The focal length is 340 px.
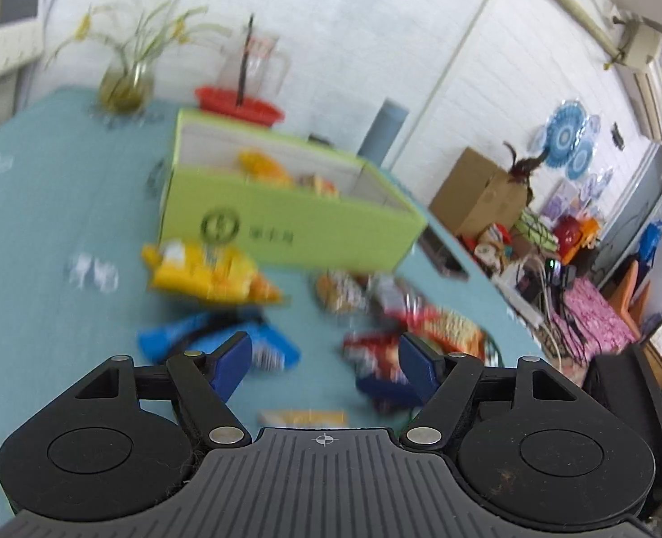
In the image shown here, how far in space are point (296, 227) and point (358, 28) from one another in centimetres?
60.1

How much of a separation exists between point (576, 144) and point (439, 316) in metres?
1.340

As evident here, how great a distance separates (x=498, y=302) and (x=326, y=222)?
0.392 metres

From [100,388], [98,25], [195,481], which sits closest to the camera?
[195,481]

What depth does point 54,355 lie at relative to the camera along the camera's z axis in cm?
15.9

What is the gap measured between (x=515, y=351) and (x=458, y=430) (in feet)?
1.510

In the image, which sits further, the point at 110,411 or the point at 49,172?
the point at 49,172

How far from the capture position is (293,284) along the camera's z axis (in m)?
0.337

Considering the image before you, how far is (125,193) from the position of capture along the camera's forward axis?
317 mm

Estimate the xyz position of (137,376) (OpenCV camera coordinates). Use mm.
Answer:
(-55, 31, 81)

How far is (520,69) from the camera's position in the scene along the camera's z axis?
793 mm

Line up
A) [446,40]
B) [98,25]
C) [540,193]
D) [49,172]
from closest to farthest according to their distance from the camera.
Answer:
[49,172] → [98,25] → [446,40] → [540,193]

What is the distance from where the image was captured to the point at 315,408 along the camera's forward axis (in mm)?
235

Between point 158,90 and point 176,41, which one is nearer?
point 176,41

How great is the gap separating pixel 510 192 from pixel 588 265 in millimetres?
1237

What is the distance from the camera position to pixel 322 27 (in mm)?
599

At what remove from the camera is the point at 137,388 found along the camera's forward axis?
0.080 meters

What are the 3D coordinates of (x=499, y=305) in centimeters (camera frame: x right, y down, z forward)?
(29.6, 6.6, 53.6)

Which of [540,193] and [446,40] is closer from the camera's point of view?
[446,40]

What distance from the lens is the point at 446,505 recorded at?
0.042 m

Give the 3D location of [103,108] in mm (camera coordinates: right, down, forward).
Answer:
(-405, -283, 444)

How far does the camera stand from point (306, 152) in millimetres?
434

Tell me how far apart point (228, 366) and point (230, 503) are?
69mm
